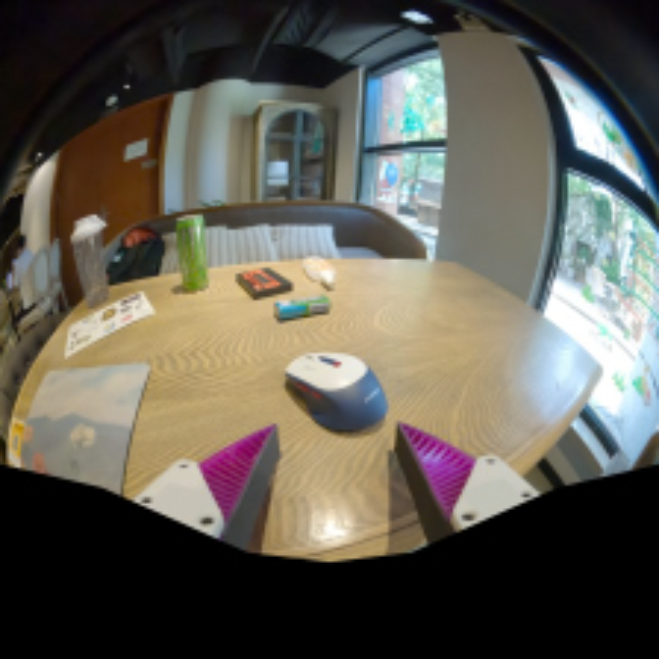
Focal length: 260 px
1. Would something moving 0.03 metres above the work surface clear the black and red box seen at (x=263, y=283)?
yep
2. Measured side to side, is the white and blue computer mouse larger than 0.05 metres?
yep
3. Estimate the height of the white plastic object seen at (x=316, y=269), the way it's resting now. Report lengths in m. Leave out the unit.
0.022
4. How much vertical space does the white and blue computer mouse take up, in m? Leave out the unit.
0.037
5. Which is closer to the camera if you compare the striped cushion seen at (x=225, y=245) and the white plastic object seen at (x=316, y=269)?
white plastic object
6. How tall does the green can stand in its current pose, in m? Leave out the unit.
0.141
